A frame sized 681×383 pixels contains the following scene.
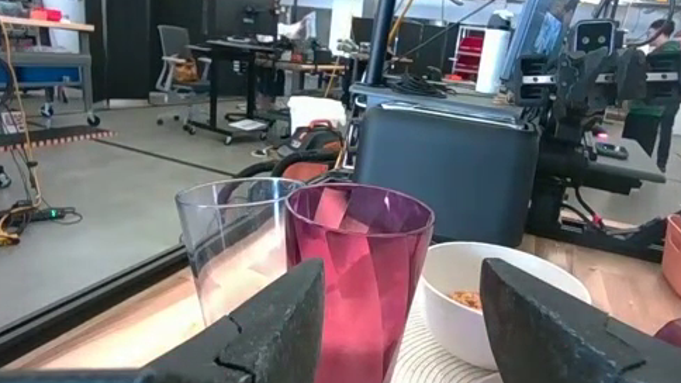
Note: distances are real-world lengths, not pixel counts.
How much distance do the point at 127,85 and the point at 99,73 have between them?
349 mm

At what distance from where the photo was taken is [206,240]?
294 mm

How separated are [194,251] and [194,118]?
5405 millimetres

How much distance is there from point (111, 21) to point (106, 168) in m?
2.368

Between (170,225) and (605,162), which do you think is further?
(170,225)

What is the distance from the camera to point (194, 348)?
64 millimetres

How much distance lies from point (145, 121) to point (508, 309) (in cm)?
589.9

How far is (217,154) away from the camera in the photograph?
4457 mm

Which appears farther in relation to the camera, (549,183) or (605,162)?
(605,162)

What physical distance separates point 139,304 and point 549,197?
1.921 feet

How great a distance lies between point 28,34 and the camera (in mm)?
4469

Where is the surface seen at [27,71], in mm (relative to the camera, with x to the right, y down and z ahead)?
(-2974, -1145, 4460)

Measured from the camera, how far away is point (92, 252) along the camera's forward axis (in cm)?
234.6

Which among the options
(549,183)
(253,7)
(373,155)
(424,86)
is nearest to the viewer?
(373,155)

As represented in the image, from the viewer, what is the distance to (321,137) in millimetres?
2978

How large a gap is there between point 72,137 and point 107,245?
2401mm

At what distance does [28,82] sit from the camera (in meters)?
4.491

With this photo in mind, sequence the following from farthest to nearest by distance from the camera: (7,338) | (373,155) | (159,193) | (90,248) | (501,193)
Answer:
(159,193) → (90,248) → (373,155) → (501,193) → (7,338)

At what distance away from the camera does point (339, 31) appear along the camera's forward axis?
540.7 cm

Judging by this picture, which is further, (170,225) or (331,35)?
(331,35)

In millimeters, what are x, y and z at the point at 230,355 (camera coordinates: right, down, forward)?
(-15, 22, 62)

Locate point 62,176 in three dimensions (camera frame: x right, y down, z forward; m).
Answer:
(-2.011, -0.107, 3.385)

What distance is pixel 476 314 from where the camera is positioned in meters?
0.349
